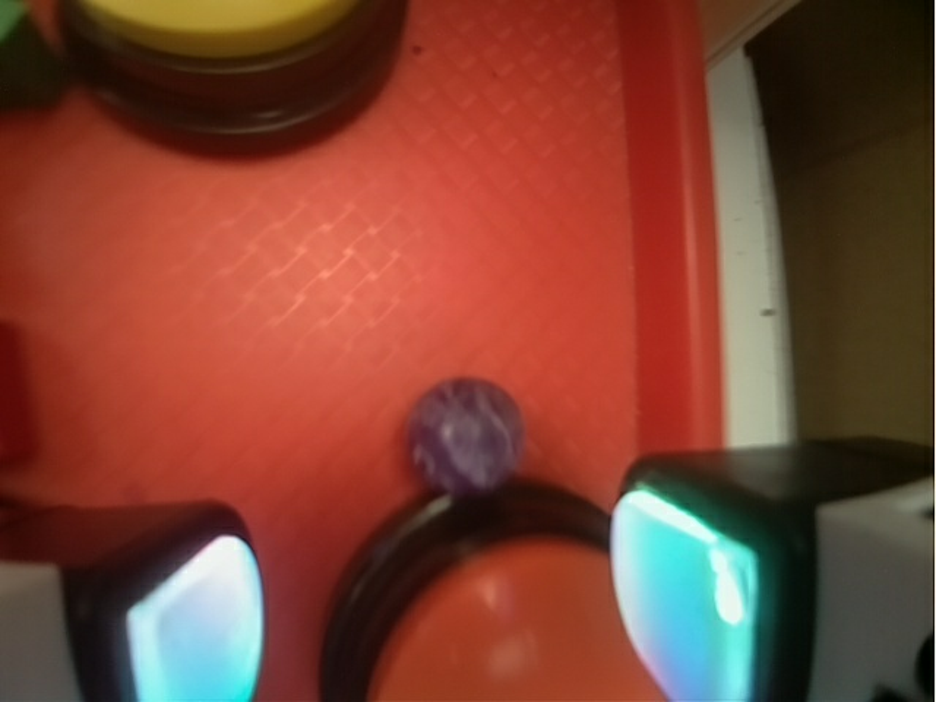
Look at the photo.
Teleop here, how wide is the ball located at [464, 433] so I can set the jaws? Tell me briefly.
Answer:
Roughly 2.4 cm.
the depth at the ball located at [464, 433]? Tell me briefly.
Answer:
Its depth is about 9.9 cm.
